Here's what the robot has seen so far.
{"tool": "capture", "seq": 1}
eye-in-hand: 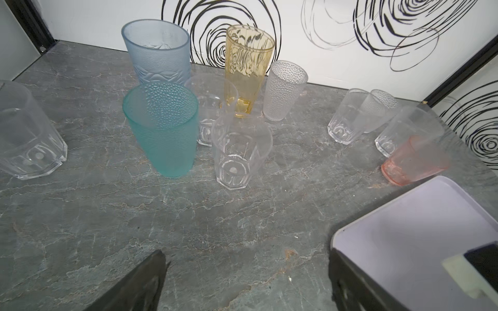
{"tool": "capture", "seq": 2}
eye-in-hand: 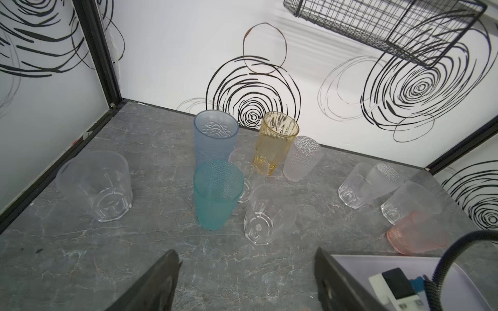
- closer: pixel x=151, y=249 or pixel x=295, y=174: pixel x=151, y=249
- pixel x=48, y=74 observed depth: 353 millimeters
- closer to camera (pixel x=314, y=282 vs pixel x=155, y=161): pixel x=314, y=282
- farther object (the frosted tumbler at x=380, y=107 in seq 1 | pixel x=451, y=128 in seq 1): pixel x=451, y=128 in seq 1
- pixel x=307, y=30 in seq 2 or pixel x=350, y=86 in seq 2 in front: pixel x=307, y=30 in seq 2
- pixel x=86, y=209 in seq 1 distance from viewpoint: 227 millimeters
